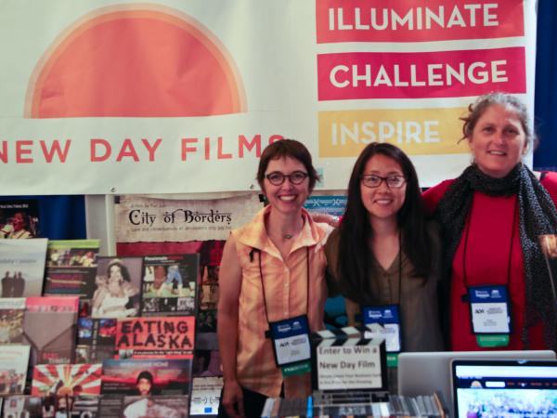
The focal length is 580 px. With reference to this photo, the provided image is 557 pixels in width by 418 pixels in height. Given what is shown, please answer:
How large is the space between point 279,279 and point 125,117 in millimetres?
1195

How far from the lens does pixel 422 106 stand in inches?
108

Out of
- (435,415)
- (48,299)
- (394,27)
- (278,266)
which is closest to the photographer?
(435,415)

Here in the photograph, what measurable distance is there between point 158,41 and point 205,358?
1.57m

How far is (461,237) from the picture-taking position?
2.16 meters

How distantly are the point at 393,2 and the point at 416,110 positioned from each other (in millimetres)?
531

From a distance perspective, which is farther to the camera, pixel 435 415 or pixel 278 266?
pixel 278 266

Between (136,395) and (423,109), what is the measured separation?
1.84 meters

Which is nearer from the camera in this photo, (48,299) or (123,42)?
(48,299)

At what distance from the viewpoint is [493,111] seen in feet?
6.97

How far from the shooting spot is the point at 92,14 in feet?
9.21

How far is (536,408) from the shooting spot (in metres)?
1.39

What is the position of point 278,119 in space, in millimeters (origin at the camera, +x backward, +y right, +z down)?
(-2767, -2, -431)

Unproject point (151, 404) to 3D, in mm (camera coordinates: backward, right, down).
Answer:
(-1650, -360, 556)

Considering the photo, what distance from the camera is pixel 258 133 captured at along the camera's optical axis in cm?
277

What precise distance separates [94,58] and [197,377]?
5.39ft

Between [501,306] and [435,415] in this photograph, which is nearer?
[435,415]

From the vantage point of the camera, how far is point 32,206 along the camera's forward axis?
9.65ft

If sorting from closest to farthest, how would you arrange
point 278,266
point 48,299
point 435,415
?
1. point 435,415
2. point 48,299
3. point 278,266

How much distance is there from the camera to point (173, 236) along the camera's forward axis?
2.90 metres

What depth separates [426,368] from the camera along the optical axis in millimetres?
1541

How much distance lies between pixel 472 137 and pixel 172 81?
1442 mm

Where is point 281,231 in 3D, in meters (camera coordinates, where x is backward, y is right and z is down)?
(-2.26, 0.01, 0.09)
